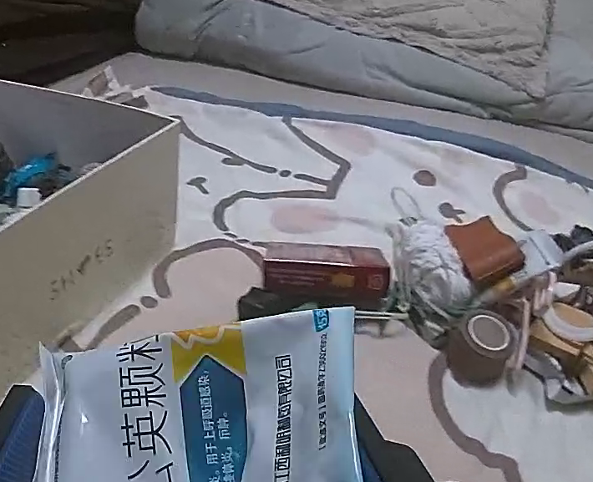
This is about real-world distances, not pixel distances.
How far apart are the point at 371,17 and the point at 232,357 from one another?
2.760 ft

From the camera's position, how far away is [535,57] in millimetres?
769

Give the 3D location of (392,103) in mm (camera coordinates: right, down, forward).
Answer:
(163, -222, 816)

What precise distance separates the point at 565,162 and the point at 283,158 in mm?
426

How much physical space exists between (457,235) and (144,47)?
76.7 cm

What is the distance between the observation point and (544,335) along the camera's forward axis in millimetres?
322

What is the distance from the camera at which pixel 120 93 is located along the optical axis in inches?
25.16

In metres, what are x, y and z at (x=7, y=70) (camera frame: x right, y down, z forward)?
(-0.421, -0.266, 0.658)

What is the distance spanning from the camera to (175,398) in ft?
0.346

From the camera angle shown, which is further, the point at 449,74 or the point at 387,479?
the point at 449,74

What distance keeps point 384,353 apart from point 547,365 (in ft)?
0.378

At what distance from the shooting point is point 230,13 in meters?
0.859

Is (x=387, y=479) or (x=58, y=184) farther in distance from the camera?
(x=58, y=184)

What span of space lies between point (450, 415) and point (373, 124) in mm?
403

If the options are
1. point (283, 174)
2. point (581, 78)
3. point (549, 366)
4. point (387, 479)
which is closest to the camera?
point (387, 479)

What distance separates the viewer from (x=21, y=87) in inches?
16.76

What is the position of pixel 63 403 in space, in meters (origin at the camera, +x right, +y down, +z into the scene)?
(-0.051, 0.036, 0.102)

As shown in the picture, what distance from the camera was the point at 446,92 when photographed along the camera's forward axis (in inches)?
31.53

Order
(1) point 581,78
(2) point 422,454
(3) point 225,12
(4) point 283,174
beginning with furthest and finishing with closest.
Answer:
(3) point 225,12 → (1) point 581,78 → (4) point 283,174 → (2) point 422,454

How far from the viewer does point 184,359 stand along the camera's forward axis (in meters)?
0.112

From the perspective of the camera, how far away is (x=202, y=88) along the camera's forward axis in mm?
809

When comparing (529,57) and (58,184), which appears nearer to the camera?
(58,184)

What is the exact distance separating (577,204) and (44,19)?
789 mm
